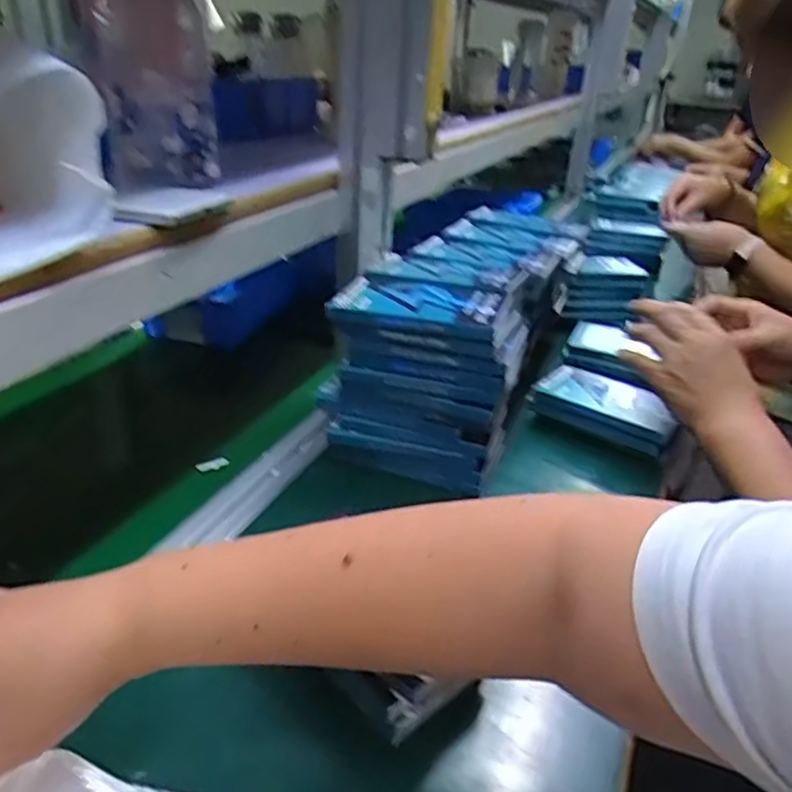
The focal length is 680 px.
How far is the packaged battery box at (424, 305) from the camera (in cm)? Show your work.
Edge pixels: (332, 297), (493, 320)
Physical span ~ 13.1 cm
Apparent span = sqrt((493 - 332)**2 + (320 - 297)**2) = 163 px
Depth = focal length * physical span / apparent span = 680 * 13.1 / 163 = 54.7 cm
